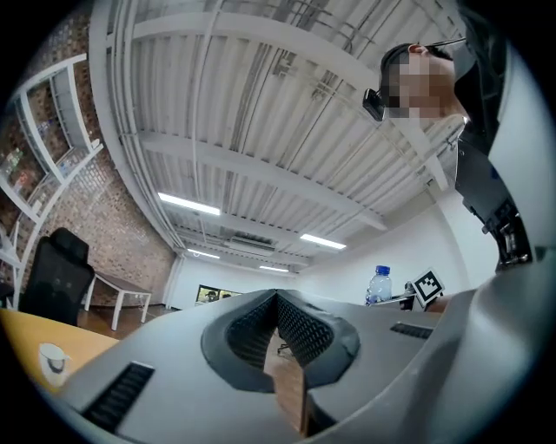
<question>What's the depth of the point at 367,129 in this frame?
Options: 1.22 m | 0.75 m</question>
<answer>1.22 m</answer>
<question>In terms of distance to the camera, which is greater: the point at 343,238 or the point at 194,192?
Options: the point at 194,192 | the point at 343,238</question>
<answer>the point at 343,238</answer>
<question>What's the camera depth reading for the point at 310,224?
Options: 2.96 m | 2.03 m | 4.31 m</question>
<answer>2.96 m</answer>
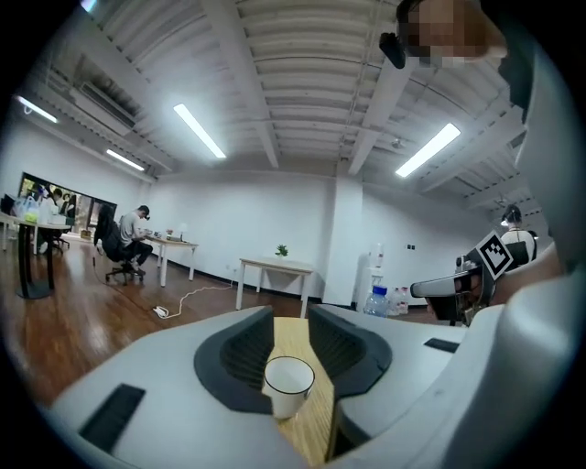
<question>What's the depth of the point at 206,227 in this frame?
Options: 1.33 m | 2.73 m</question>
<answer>2.73 m</answer>
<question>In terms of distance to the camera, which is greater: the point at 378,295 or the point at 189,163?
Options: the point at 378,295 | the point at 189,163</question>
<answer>the point at 189,163</answer>
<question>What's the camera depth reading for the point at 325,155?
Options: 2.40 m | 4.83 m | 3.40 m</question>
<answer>2.40 m</answer>
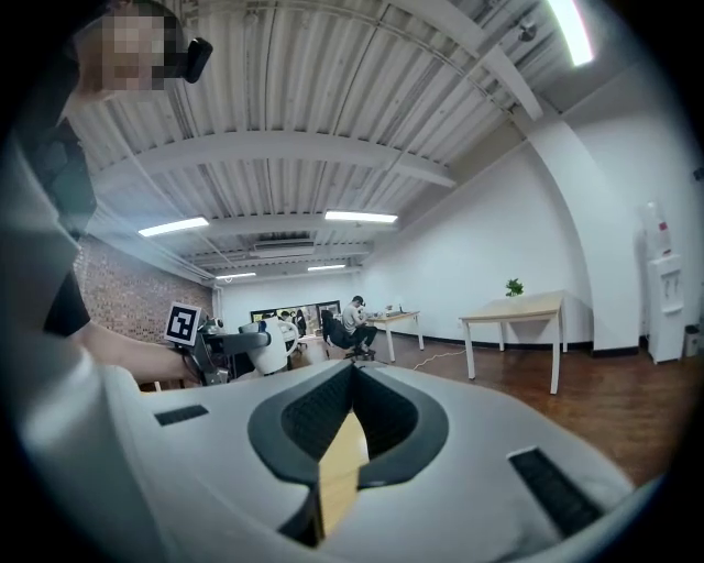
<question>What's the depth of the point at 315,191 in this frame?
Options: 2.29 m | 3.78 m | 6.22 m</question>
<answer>2.29 m</answer>
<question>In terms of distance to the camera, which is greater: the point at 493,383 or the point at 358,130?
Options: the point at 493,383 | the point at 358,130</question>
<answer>the point at 358,130</answer>
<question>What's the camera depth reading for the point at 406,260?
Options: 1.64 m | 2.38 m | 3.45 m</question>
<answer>3.45 m</answer>
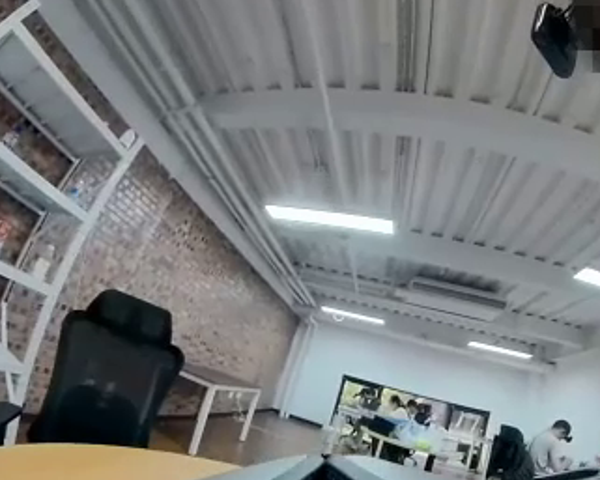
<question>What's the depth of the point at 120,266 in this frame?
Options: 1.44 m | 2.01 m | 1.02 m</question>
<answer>2.01 m</answer>
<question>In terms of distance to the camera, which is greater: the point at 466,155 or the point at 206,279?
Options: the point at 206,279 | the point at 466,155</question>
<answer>the point at 206,279</answer>
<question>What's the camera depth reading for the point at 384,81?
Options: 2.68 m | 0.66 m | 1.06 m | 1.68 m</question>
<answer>1.68 m</answer>
